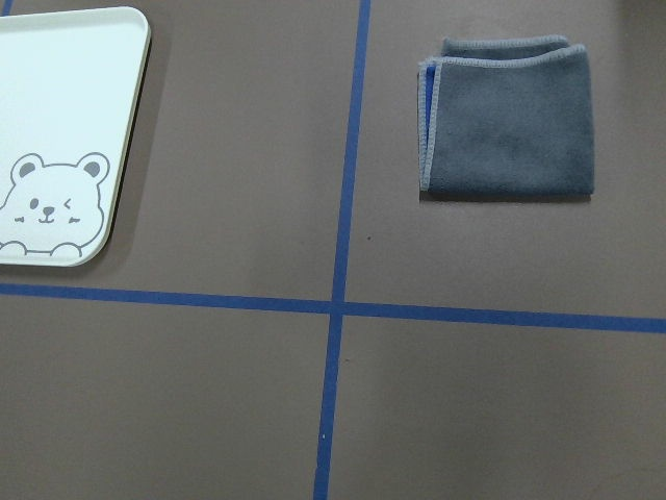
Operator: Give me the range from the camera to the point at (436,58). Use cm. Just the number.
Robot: 39.5
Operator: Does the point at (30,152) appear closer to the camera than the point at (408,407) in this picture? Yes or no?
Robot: No.
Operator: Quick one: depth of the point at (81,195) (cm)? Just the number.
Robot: 43.6
